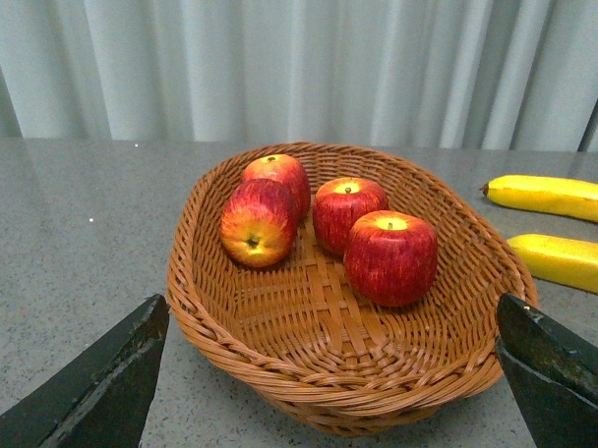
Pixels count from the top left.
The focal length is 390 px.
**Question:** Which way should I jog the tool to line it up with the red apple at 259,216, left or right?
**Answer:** Left

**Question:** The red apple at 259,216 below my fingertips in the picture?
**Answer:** No

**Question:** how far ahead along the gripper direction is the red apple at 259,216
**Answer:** 7.6 in

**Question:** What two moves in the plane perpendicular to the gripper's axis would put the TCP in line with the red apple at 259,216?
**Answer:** 1.3 in to the left, then 3.4 in down

